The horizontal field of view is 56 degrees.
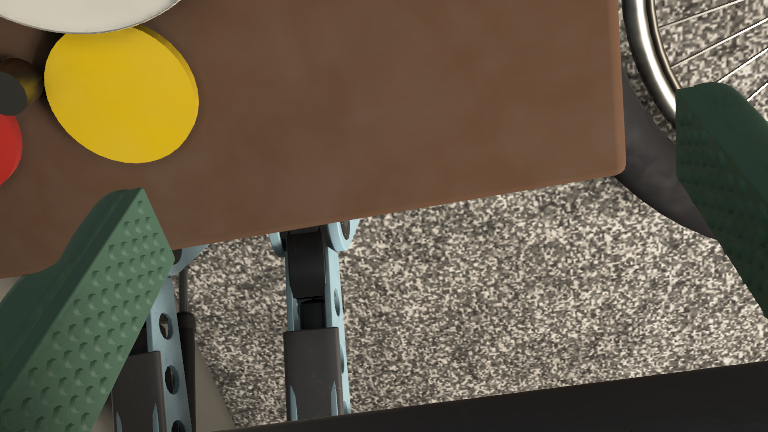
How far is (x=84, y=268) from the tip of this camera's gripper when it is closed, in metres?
0.065

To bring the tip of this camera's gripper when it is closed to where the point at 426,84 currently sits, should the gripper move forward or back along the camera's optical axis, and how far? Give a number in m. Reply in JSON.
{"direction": "forward", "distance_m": 0.274}

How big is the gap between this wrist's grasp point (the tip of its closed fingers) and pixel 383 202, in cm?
31.9

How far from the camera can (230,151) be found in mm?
456

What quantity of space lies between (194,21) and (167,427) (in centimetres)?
58.3

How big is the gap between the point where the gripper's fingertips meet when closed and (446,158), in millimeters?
303

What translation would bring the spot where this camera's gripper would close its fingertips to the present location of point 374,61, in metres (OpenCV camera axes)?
(-0.010, -0.083, 0.268)

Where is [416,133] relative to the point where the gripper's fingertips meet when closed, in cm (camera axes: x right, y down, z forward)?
(1.6, -4.4, 29.2)

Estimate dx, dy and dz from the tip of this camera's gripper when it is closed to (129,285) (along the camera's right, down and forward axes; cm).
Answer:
(-5.5, 2.1, -1.1)

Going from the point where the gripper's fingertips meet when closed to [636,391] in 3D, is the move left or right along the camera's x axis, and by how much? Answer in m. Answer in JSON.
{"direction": "right", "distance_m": 0.018}

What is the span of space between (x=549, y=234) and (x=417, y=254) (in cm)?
26.3

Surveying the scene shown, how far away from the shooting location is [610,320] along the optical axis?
4.959 feet

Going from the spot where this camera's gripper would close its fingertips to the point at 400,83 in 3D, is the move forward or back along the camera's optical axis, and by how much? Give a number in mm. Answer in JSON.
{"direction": "forward", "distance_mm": 275}

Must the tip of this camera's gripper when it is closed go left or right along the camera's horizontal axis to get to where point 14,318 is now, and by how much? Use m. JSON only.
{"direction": "left", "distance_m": 0.066}

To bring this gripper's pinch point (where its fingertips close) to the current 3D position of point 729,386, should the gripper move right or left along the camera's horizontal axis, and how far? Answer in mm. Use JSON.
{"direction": "right", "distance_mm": 25}

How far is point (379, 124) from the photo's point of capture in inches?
17.39

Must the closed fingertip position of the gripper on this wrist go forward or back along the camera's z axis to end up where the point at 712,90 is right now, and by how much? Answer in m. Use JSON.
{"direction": "back", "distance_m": 0.019}

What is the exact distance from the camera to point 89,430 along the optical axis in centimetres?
12.2

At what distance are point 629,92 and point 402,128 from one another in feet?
2.676

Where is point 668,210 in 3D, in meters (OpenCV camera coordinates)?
(0.493, -0.010, 1.242)
